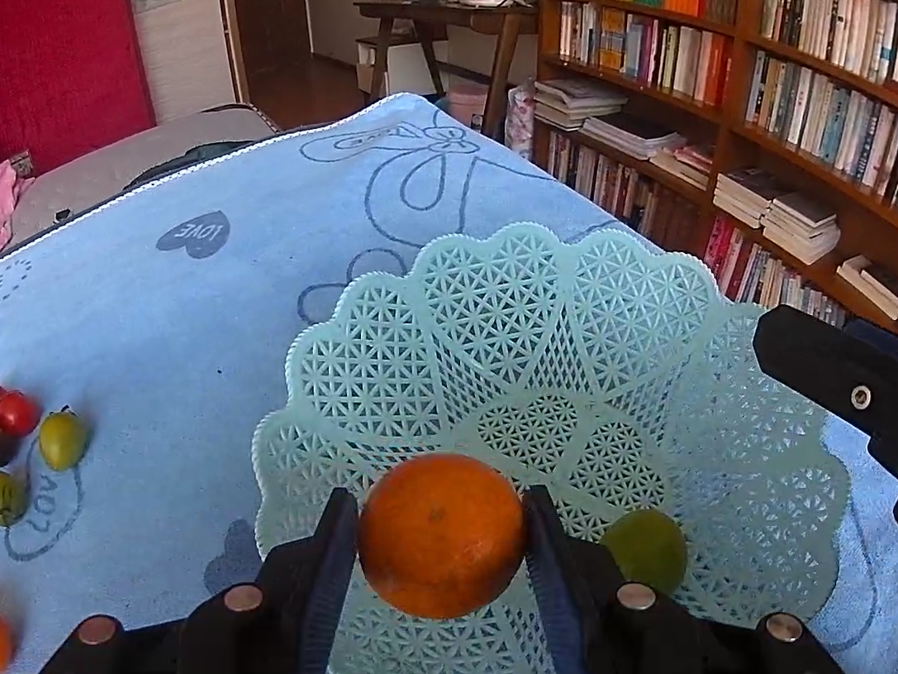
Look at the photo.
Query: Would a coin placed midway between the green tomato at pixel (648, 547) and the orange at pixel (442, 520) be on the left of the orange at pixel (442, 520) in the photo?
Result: No
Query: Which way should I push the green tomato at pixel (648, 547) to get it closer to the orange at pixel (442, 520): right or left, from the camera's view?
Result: Left
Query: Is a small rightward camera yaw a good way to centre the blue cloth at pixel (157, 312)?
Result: No
